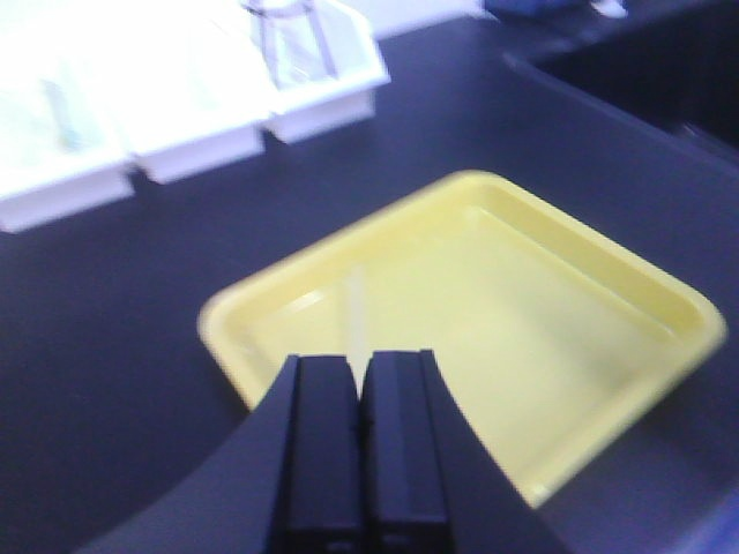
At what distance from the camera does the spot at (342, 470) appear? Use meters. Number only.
0.084

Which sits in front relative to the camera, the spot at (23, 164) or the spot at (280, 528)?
spot at (280, 528)

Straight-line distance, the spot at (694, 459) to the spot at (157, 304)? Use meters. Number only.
0.418

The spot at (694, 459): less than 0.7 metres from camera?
yes

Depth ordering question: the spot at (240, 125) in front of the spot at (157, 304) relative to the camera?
no

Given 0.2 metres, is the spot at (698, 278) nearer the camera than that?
no

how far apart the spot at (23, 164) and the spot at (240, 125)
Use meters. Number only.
0.257

